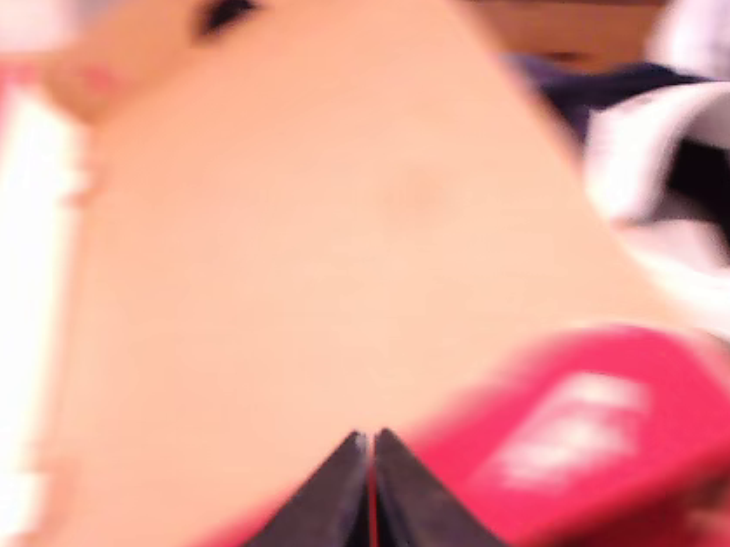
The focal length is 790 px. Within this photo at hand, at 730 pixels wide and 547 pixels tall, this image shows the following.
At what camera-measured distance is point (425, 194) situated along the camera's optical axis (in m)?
0.232

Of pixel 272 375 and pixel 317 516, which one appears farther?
pixel 272 375

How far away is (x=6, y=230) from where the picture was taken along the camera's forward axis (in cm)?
32.2

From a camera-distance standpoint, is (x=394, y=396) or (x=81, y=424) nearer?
(x=394, y=396)

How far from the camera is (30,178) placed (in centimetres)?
35.9

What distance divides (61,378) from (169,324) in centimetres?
5.1

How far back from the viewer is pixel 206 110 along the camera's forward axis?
1.183 feet

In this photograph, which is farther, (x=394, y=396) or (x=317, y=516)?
(x=394, y=396)

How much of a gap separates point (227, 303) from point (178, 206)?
3.02 inches

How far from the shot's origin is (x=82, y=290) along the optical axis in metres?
0.315

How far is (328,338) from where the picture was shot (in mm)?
219

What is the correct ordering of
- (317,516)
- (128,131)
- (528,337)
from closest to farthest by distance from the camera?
(317,516) → (528,337) → (128,131)

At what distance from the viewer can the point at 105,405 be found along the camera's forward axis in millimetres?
259

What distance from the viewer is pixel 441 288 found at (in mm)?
205

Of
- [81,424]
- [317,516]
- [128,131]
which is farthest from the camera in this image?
[128,131]

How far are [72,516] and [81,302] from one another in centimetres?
10.1

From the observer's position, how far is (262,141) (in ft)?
1.021

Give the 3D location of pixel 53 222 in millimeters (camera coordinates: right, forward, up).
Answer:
(-140, 353, 23)

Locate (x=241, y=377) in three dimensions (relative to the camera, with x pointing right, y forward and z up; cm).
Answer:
(-3.6, 23.0, -3.1)

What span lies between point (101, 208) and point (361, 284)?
17.8 centimetres

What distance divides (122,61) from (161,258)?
0.172 metres

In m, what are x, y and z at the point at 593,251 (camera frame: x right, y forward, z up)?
(0.053, 0.185, 0.005)
